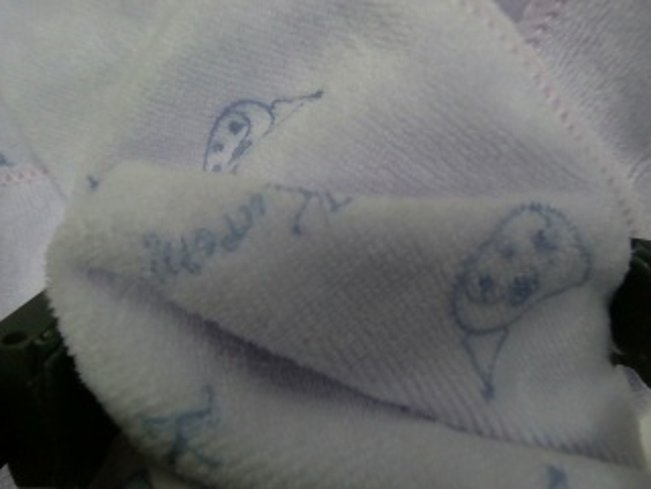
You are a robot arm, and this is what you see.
I'd like the distance from the camera to the spot at pixel (285, 62). Report lengths in meters. Leave out the unit.
=> 0.075
The cloth at (348, 276) closer than 0.046 m to the lens? True or false?
=> False.
How far is the spot at pixel (108, 257) from me, looking through this camera in meters? Leave out the unit.
=> 0.063
Is it the spot at pixel (106, 88) or the spot at pixel (399, 426) that's farther from the camera?
=> spot at pixel (106, 88)
Need depth of the spot at pixel (157, 304) from the camera. Report lengths in meters. Leave out the unit.
=> 0.065
Based on this photo, what's the distance between the spot at pixel (106, 88) and the cloth at (348, 276) in meters? Leave out the unit.
=> 0.081
what depth is the spot at pixel (560, 43) at
Report lengths in meters. Leave out the unit.
=> 0.093
distance from camera to the spot at pixel (9, 274) in meters? Leave out the unit.
=> 0.104
